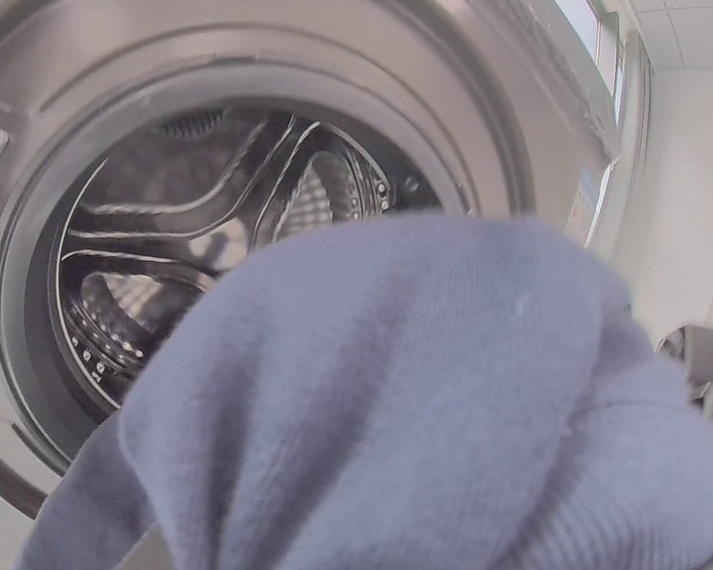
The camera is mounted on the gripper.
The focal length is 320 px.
> How far is the spot at pixel column 230, row 210 from where the picture was taken? A rough figure will do. Say it as you would aloud.
three hundred eighty-three millimetres
> What's the z-distance of the spot at pixel column 277, row 201 from the camera? A rough figure will do. Say it as you would aloud.
four hundred twenty-two millimetres
> So how far is the spot at pixel column 77, row 277 from the spot at pixel column 272, row 127? A rough figure will do. Say it as you would aloud.
three hundred fifty-six millimetres
> What distance separates the spot at pixel column 514, row 111 from the camera? A rough figure will do. Say it as you would aloud.
two hundred seven millimetres
> Estimate how far from the lens the spot at pixel column 233, row 176 is. A rough figure will do. Say it as you would aloud.
three hundred eighty-two millimetres
